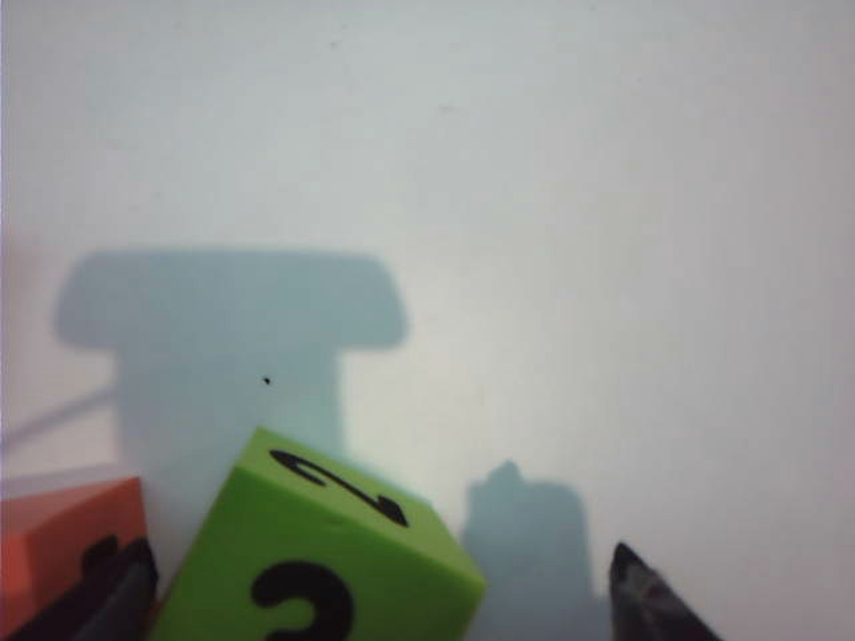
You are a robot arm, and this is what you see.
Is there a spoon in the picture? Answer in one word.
No
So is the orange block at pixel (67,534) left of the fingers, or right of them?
left
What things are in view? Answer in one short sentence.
Two blocks with black markings, one green and one orange, and dark gripper fingertips are in view on a pale surface.
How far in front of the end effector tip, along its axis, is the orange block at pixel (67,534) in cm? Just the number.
1.3
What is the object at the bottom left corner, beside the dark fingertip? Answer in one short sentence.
It is an orange block, partly cut off by the edge of the picture.
